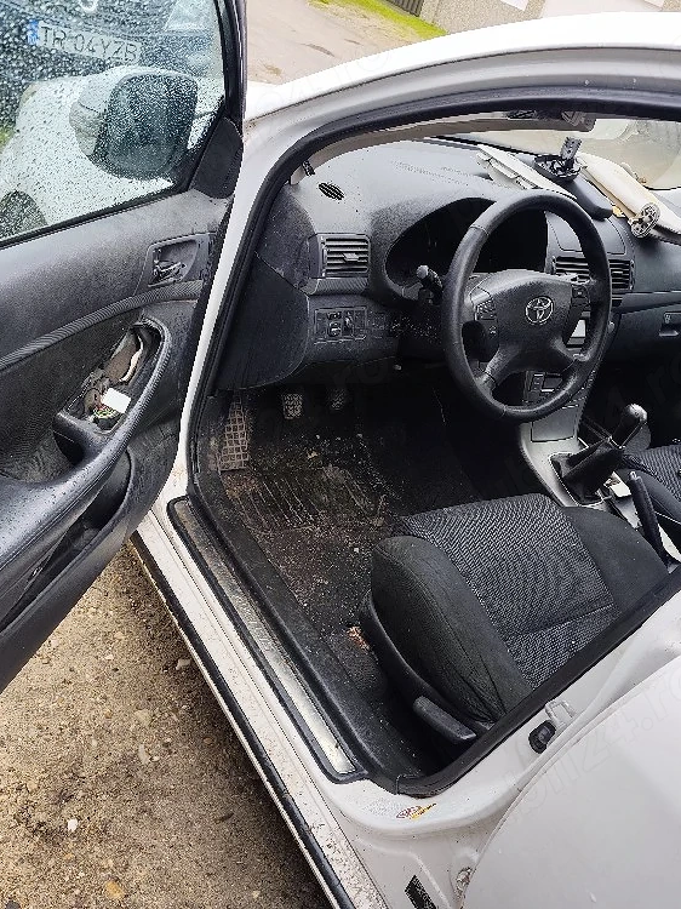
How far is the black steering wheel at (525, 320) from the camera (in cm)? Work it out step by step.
Edge pixels: (524, 191), (522, 423)
True size ≈ 39.3 cm
Size in the image = √((524 − 522)² + (423 − 191)²) = 232 px
Focal length ≈ 810 px
Depth = focal length × true size ÷ size in the image = 810 × 39.3 ÷ 232 = 137.2 cm
